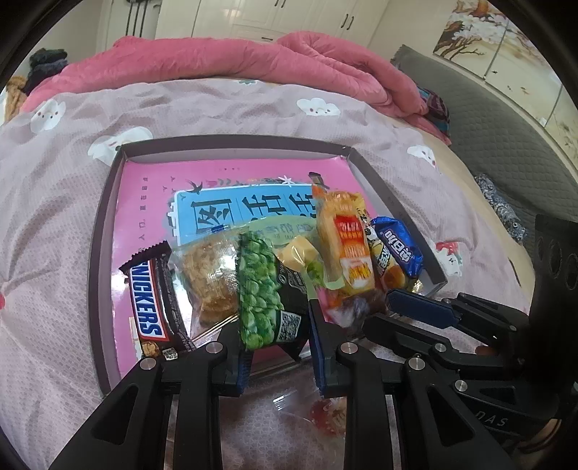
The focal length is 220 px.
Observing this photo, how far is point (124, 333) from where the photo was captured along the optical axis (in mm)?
111

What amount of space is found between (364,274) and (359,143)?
29.0cm

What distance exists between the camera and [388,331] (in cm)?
11.3

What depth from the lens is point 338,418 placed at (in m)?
0.097

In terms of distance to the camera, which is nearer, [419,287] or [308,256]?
[308,256]

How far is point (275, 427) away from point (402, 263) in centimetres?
16.5

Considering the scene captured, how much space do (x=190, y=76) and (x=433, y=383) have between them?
68.9 cm

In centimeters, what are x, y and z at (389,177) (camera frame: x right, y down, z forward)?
(16.0, -10.6, 29.9)

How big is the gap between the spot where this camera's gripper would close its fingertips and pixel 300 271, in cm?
2.8

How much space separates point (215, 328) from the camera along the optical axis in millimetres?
120

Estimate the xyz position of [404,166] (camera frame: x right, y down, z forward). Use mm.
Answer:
(219, -147, 347)

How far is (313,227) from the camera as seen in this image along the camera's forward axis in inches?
6.92

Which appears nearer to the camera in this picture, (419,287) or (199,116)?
(419,287)

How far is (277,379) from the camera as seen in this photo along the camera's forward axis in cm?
12.6

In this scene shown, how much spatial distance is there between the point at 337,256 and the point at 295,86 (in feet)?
1.485

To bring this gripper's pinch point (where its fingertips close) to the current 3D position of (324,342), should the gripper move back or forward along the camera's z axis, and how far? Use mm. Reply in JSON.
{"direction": "back", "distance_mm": 47}

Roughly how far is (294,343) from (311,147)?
251mm

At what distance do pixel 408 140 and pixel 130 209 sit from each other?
0.598 metres

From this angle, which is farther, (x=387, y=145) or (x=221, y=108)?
(x=387, y=145)

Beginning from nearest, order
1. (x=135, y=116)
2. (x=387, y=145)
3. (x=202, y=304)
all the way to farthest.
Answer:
(x=202, y=304) < (x=135, y=116) < (x=387, y=145)

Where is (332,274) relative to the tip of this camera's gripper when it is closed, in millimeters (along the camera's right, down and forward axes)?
(35, -15, 27)

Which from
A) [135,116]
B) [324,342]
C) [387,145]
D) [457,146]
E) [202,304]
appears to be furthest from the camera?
[457,146]

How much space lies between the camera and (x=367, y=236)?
0.618 feet

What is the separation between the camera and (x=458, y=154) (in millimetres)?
1056

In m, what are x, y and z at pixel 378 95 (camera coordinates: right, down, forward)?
(0.372, -0.605, 0.677)

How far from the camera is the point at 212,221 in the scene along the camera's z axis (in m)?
0.186

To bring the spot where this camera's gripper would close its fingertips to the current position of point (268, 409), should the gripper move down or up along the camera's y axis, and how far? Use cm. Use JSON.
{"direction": "down", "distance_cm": 6.9}
